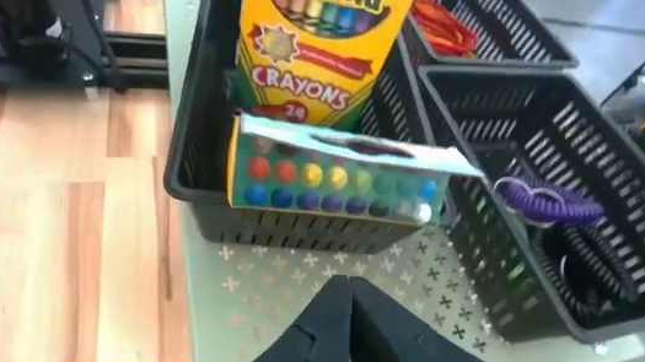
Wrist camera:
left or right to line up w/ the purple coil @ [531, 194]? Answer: Right
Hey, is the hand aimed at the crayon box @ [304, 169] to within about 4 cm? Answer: Yes
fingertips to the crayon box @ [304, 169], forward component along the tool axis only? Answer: Approximately 1.5 in
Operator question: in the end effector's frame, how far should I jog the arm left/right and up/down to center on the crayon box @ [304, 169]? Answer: 0.6 in left, then 1.0 in up
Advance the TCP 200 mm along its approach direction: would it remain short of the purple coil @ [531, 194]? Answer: No
